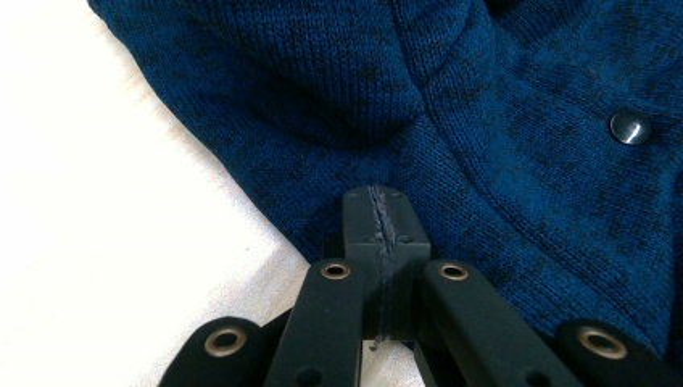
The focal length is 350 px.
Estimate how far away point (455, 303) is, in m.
0.063
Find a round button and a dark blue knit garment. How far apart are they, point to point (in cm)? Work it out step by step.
Round button: pixel (629, 123), depth ~ 12.0 cm
Dark blue knit garment: pixel (445, 100), depth ~ 10.1 cm
Offset in the image plane ~ 6.9 cm
Depth offset = 12.0 - 10.1 = 1.9 cm
Total distance = sqrt(offset in the image plane**2 + depth offset**2) = sqrt(6.9**2 + 1.9**2) = 7.2 cm
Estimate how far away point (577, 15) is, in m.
0.144
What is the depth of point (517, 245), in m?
0.092
